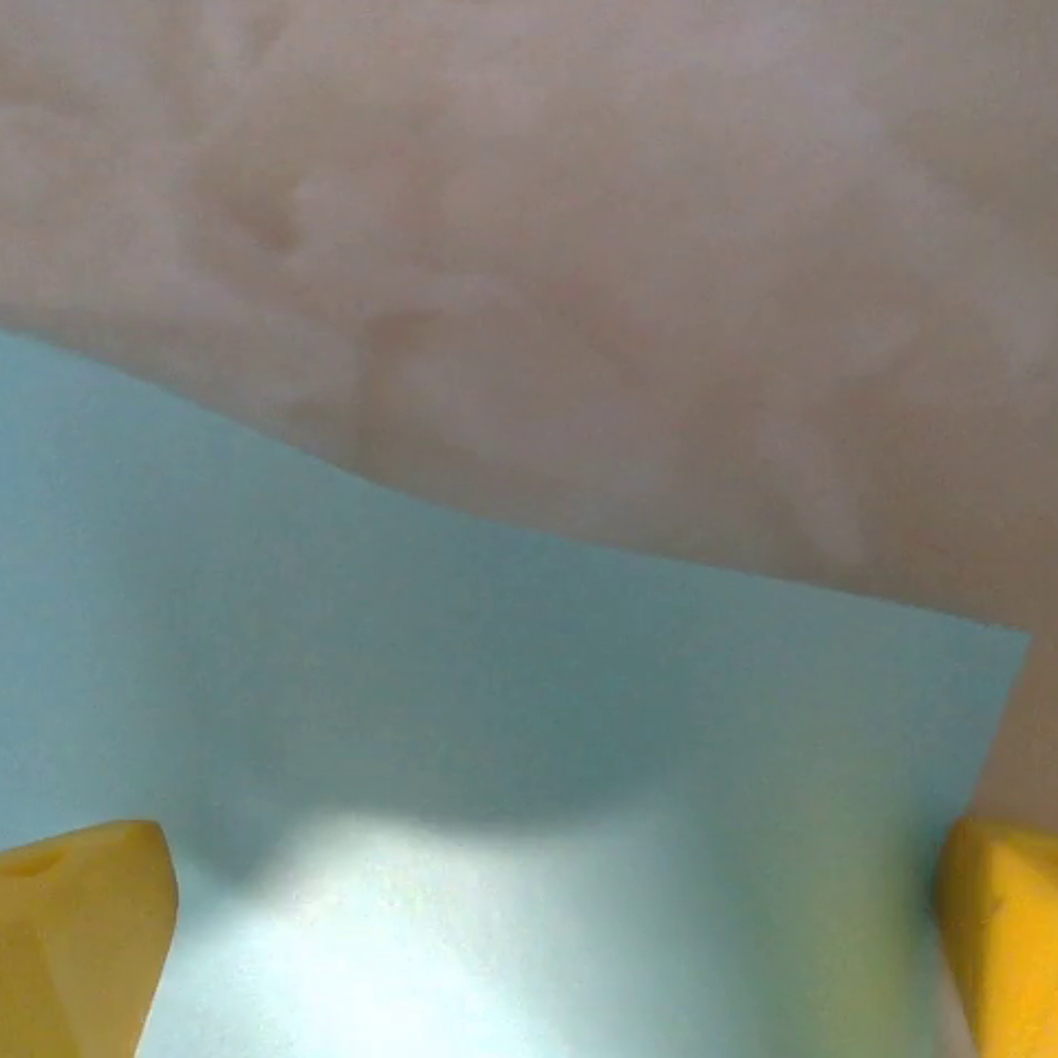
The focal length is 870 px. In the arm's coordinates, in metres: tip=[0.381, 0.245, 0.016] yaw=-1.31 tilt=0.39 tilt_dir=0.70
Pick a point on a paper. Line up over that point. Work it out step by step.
Paper: pixel (505, 728)
Where the gripper would land: (564, 840)
Gap right in the picture ≈ -0.007 m
Gap up in the picture ≈ 0.013 m
Picture right, in the arm's axes = (cos(yaw), sin(yaw)) = (cos(-1.31), sin(-1.31)) = (0.258, -0.966)
Picture up, in the arm's axes = (-sin(yaw), cos(yaw)) = (0.966, 0.258)
Move = gap right * picture right + gap up * picture up = -0.007 * (0.258, -0.966) + 0.013 * (0.966, 0.258) = (0.011, 0.010) m
New position = tip + move = (0.381, 0.245) + (0.011, 0.010) = (0.392, 0.255) m
Distance to move = sqrt(0.011^2 + 0.010^2) = 0.015 m
Lined up already (within 0.02 m)? 0.015 < 0.02, so yes
